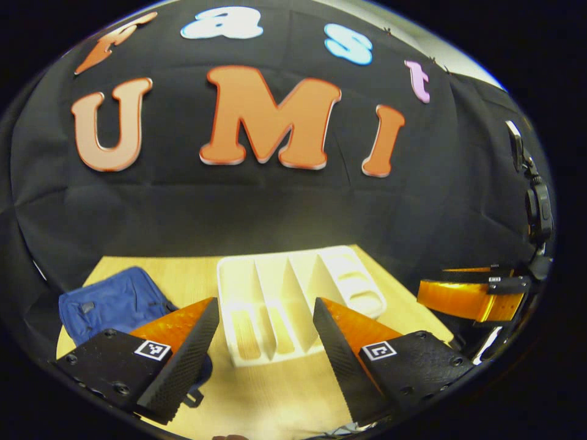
The depth at the blue schoolbag seen at (110,304) is 27.2 cm.
Checking point (192,327) against the white bookshelf rack seen at (276,299), the one with less depth is point (192,327).
Point (145,289) is at a depth of 35.4 cm.
The real-world distance between point (356,172) and the white bookshelf rack seen at (276,299) is approximately 55.6 cm.
Point (356,172) appears at a camera distance of 67.1 cm.
The distance from the camera to point (237,172) is 52.8 cm.
